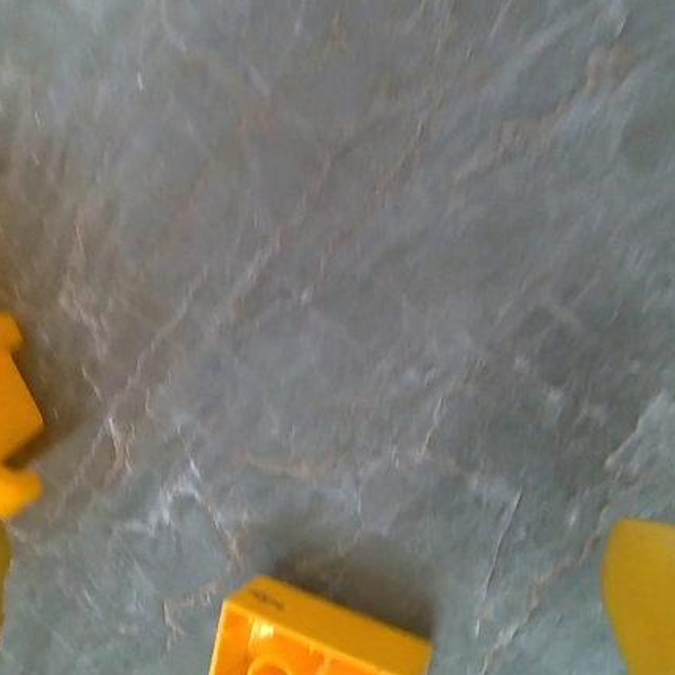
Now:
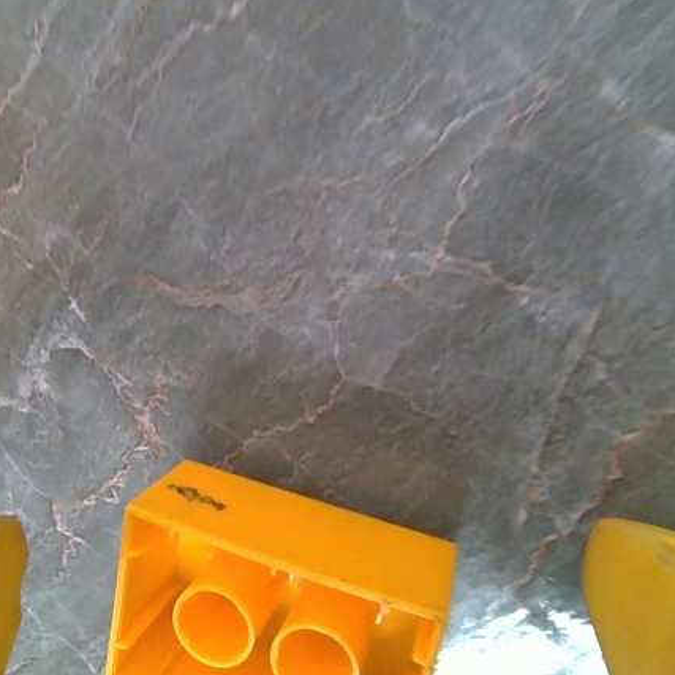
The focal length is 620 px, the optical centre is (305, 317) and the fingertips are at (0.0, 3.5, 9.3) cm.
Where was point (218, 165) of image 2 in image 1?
[290, 385]
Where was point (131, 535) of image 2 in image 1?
[224, 622]
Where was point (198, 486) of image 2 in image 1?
[267, 591]
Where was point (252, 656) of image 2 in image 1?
out of view
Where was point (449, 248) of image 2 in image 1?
[428, 448]
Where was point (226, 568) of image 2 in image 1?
[282, 648]
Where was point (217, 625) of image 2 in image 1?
out of view
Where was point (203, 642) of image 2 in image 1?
out of view
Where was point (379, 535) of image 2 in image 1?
[382, 634]
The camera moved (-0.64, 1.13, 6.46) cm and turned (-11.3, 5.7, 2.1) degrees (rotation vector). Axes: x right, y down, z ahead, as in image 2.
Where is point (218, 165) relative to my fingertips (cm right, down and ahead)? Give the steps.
Match in image 1: (290, 385)
Lens distortion: small
With the camera's turn undone = (290, 385) rotated by (11.3, -5.7, -2.1) degrees = (228, 264)
Disparity in y = 264 - 165 = 99 px
Pixels from centre = 264 - 317 = -53 px
Depth = (focal length × move down - pixels from centre × move ahead) / disparity = (620 × 1.13 - (-53) × 6.46) / 99 = (700.6 - (-342.38)) / 99 = 1042.98 / 99 = 10.5 cm
Right of the camera = (x - centre x) × depth / focal length = (218 - 305) × 10.5 / 620 = -1.5 cm
Down from the camera = (y - centre y) × depth / focal length = (165 - 317) × 10.5 / 620 = -2.6 cm
Offset = (right, down, depth) - fingertips = (-1.5, -2.6, 10.5) - (0.0, 3.5, 9.3) = (-1.5, -6.1, 1.2) cm
If I closed now, would that point be between the fingertips? no
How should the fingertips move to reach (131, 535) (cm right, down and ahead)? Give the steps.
Match in image 1: (224, 622)
Lens distortion: small
With the camera's turn undone = (224, 622) rotated by (11.3, -5.7, -2.1) degrees = (177, 489)
Disparity in x = 177 - 131 = 46 px
Pixels from centre = 177 - 305 = -128 px
Depth = (focal length × move right - pixels from centre × move ahead) / disparity = (620 × (-0.64) - (-128) × 6.46) / 46 = (-396.8 - (-826.88)) / 46 = 430.08 / 46 = 9.3 cm
Right of the camera = (x - centre x) × depth / focal length = (131 - 305) × 9.3 / 620 = -2.6 cm
Down from the camera = (y - centre y) × depth / focal length = (535 - 317) × 9.3 / 620 = 3.3 cm
Offset = (right, down, depth) - fingertips = (-2.6, 3.3, 9.3) - (0.0, 3.5, 9.3) = (-2.6, -0.2, 0.0) cm
If I closed now, would that point be between the fingertips? maybe
